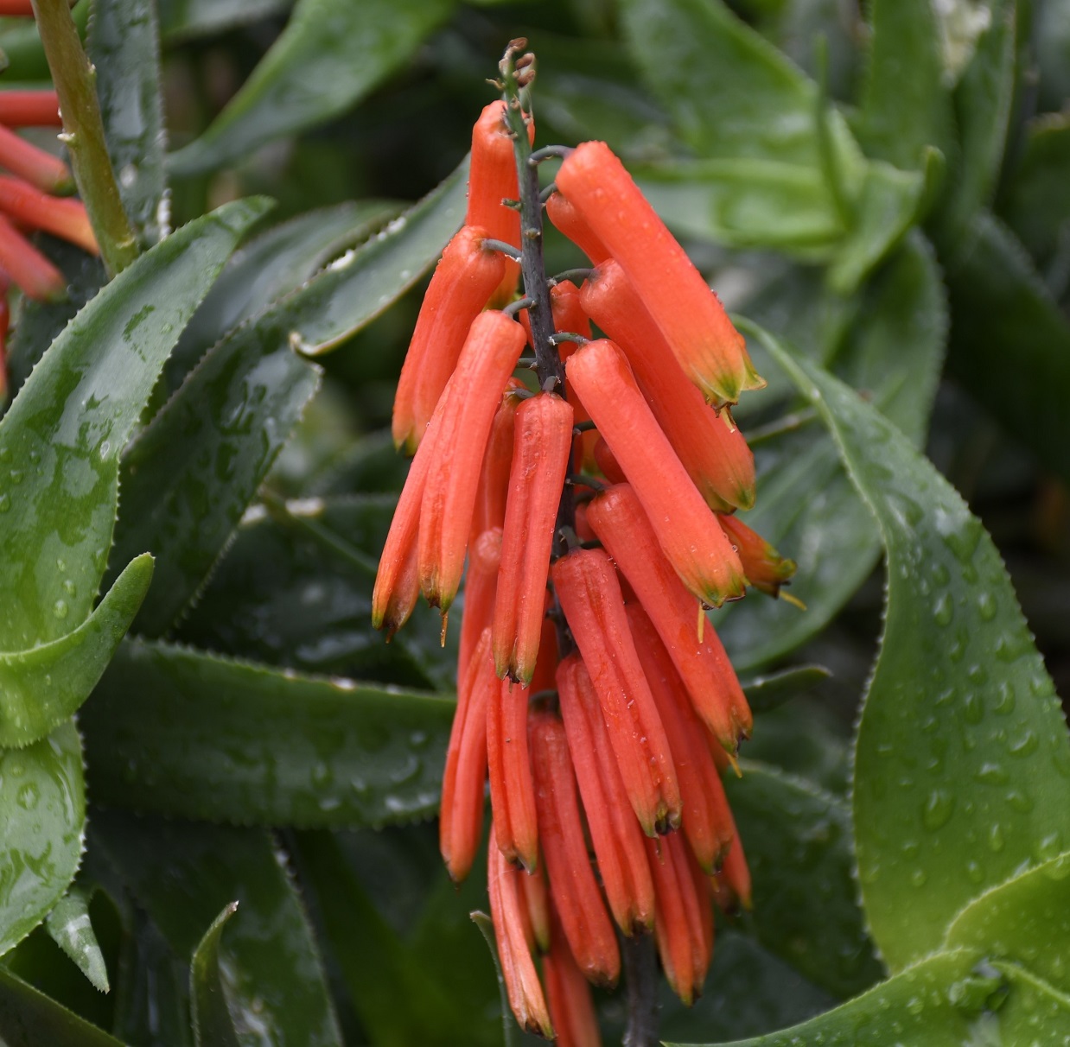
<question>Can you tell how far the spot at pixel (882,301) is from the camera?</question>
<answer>0.367 metres</answer>
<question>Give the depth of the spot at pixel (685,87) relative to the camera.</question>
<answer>0.386 metres</answer>
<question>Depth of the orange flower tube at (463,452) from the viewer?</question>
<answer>0.228 metres</answer>
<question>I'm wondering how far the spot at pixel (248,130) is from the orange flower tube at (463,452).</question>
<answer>0.166 metres</answer>
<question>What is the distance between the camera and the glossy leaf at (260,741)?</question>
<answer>0.287 metres</answer>
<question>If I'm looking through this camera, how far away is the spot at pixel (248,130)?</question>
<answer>0.370 metres</answer>
